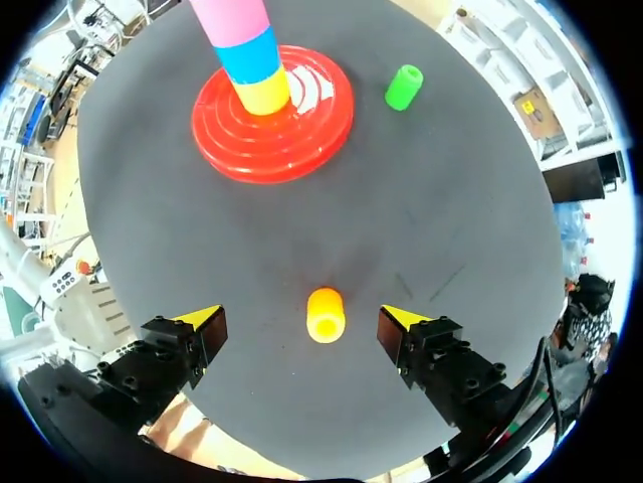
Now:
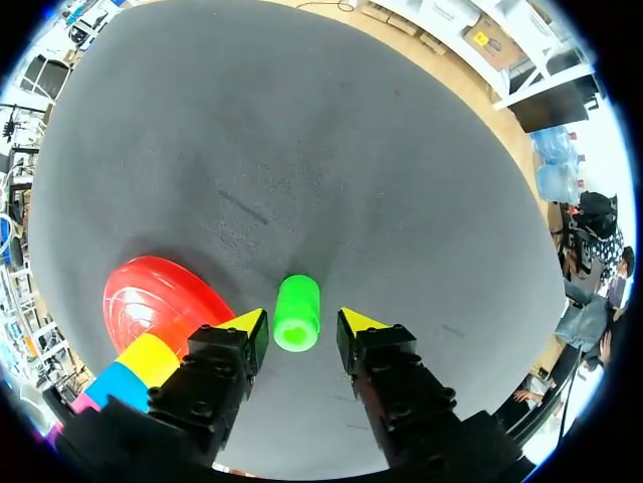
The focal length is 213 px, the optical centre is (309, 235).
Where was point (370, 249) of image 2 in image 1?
[436, 96]
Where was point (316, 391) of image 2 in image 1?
[387, 179]
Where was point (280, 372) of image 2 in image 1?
[365, 143]
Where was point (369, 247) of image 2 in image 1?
[435, 95]
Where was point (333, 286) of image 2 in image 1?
[416, 100]
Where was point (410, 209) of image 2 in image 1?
[456, 93]
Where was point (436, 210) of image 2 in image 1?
[469, 102]
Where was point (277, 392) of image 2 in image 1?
[351, 168]
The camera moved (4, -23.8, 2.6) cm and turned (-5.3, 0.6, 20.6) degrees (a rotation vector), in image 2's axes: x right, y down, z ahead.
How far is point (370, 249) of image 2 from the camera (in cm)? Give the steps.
In image 1: (436, 96)
Lens distortion: too large to triangulate
Depth ≈ 14.0 cm
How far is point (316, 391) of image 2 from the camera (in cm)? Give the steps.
In image 1: (387, 179)
Lens distortion: too large to triangulate
Depth ≈ 15.8 cm
